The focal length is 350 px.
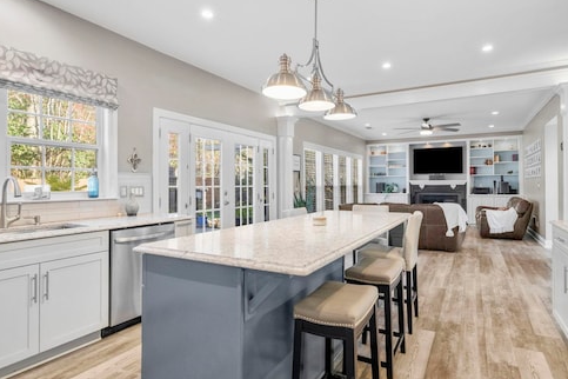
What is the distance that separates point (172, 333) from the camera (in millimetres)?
1684

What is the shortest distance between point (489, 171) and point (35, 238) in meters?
10.3

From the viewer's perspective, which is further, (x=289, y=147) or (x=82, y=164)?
(x=289, y=147)

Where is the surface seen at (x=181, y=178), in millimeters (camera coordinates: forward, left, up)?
(4272, 1210, 139)

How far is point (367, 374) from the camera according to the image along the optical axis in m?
2.25

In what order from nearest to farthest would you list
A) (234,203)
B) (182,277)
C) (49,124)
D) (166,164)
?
(182,277), (49,124), (166,164), (234,203)

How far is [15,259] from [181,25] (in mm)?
2335

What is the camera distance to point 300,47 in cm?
377

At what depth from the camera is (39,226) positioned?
2.90 metres

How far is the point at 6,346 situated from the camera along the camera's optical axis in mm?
2317

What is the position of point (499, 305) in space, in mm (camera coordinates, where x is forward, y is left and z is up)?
(3377, -2141, -1147)

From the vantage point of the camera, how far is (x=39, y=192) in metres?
2.99

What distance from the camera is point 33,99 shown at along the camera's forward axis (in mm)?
3097

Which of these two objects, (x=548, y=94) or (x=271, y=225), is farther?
(x=548, y=94)

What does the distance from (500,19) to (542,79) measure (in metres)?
1.78

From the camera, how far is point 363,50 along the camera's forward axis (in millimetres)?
3793

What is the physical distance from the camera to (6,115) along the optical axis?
2.90 metres

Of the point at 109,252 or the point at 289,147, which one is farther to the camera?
the point at 289,147

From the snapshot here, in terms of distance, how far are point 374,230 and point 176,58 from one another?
3.23 meters

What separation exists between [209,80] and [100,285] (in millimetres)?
2873

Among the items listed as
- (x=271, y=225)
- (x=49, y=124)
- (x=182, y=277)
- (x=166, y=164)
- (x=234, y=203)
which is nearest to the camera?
(x=182, y=277)

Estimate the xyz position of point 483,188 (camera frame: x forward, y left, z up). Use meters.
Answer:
(9.46, -5.61, 0.02)

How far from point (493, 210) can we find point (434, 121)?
231 cm
